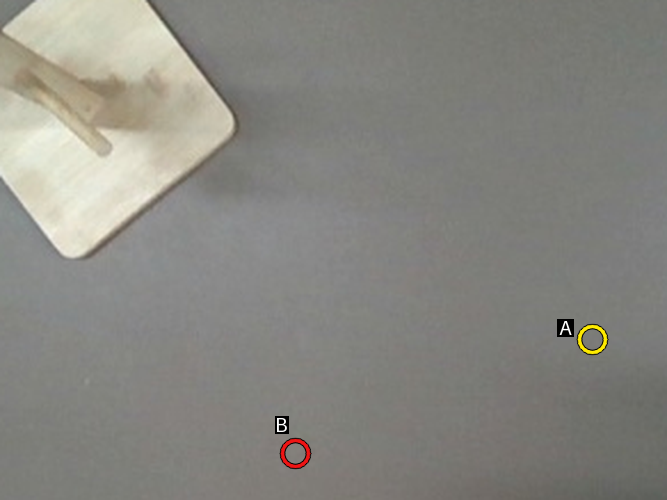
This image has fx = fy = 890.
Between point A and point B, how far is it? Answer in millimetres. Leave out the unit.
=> 230
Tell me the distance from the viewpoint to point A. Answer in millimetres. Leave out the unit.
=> 627
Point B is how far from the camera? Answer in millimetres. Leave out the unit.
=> 641
